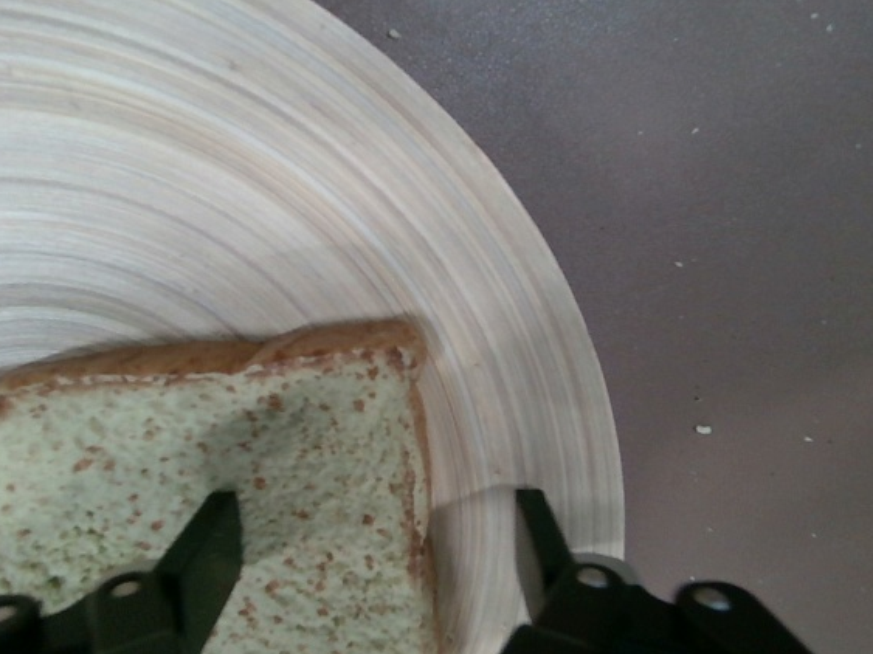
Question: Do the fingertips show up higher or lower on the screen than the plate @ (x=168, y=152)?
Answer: lower

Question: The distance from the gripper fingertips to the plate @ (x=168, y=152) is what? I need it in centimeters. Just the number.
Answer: 10.6

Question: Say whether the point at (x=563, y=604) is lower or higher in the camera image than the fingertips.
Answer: lower

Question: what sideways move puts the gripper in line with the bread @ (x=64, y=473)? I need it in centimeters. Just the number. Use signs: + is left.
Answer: 7.4

